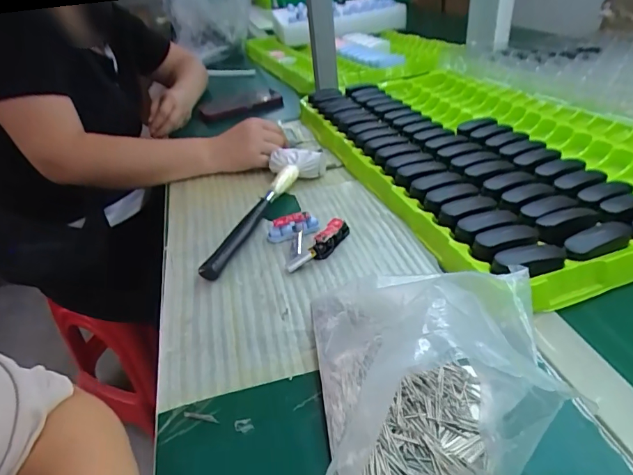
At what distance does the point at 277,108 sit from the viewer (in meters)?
0.83

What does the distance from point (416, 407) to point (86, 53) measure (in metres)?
0.71

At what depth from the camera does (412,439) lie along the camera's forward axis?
0.949ft

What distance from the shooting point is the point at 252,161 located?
24.57 inches

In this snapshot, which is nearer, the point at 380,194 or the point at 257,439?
the point at 257,439

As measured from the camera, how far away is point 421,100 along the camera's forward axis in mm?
787

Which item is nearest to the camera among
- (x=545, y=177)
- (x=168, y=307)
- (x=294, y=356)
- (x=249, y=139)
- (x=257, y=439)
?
(x=257, y=439)

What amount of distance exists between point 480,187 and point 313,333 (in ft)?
0.85

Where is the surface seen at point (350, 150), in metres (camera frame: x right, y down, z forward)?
(0.048, -0.123, 0.605)

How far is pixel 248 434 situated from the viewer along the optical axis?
0.31 meters

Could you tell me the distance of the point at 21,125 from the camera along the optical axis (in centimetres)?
57.7

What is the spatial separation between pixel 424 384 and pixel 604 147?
0.44 m

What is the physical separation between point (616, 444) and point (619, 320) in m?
0.12

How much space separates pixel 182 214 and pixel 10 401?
346mm

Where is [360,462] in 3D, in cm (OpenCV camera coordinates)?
(2.8, 14.5, 27.4)

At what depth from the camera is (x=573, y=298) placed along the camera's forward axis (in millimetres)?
376

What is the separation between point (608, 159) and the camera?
0.55 meters

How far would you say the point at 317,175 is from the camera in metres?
0.60

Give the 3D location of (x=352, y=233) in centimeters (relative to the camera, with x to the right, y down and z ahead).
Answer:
(4.1, -0.4, 49.5)

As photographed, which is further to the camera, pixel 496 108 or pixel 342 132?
pixel 496 108

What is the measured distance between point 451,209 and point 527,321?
16.0cm

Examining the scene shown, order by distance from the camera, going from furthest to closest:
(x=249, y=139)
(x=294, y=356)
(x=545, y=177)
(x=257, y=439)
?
(x=249, y=139)
(x=545, y=177)
(x=294, y=356)
(x=257, y=439)

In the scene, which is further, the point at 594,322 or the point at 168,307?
the point at 168,307
